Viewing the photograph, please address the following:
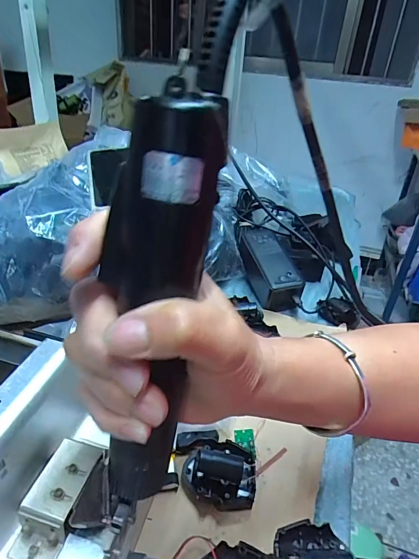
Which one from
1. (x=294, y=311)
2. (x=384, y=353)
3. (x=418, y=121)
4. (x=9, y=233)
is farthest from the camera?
(x=418, y=121)

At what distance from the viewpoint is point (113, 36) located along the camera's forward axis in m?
2.16

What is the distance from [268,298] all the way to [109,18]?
7.713ft

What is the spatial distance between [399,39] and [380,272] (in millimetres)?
1005

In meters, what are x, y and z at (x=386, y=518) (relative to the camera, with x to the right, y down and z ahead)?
(0.469, 0.631, 1.011)

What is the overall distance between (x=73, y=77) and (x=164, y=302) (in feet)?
8.93

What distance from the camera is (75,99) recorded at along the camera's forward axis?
2.18 m

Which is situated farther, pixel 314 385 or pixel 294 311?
pixel 294 311

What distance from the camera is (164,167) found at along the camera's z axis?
13.6 cm

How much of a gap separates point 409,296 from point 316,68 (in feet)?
3.53

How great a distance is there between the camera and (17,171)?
851 millimetres

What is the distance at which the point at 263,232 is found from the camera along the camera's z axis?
591mm

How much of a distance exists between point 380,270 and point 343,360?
1838 millimetres

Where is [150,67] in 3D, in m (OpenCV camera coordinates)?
(-0.332, -1.195, 2.158)

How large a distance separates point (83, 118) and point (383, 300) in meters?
1.79

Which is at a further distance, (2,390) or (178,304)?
(2,390)

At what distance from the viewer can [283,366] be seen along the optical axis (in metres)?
0.22

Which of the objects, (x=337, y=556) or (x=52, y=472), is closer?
(x=52, y=472)

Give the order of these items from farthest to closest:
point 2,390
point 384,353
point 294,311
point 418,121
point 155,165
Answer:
point 418,121 → point 294,311 → point 384,353 → point 2,390 → point 155,165

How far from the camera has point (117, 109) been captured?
1923mm

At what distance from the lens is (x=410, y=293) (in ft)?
4.79

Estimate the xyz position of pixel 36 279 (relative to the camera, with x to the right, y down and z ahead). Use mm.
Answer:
(-189, 0, 417)

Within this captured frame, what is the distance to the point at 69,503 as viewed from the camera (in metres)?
0.20
